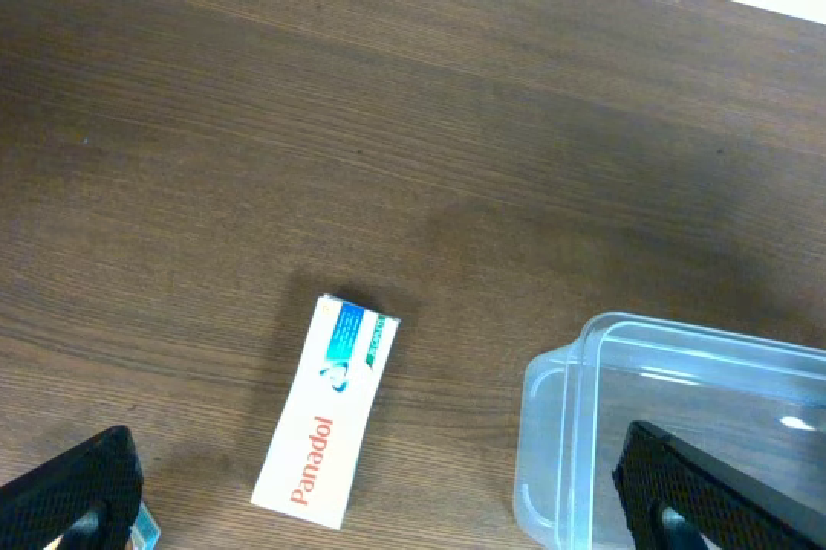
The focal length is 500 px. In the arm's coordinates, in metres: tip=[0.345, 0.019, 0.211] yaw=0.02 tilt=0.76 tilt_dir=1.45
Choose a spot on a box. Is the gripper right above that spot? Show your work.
Box: at (326, 411)
Where the gripper would land: (337, 434)
Offset right in the image: about -0.006 m
Offset up in the image: about 0.012 m
Image right, in the arm's axes = (cos(yaw), sin(yaw)) = (cos(0.02), sin(0.02)) = (1.000, 0.020)
Image up, in the arm's axes = (-sin(yaw), cos(yaw)) = (-0.020, 1.000)
Move = offset right * image right + offset up * image up = -0.006 * (1.000, 0.020) + 0.012 * (-0.020, 1.000) = (-0.006, 0.012) m
Target = tip + move = (0.345, 0.019) + (-0.006, 0.012) = (0.339, 0.031) m
Length of the move = sqrt((-0.006)^2 + 0.012^2) = 0.013 m
Lined up (within 0.02 m)? 0.013 < 0.02, so yes
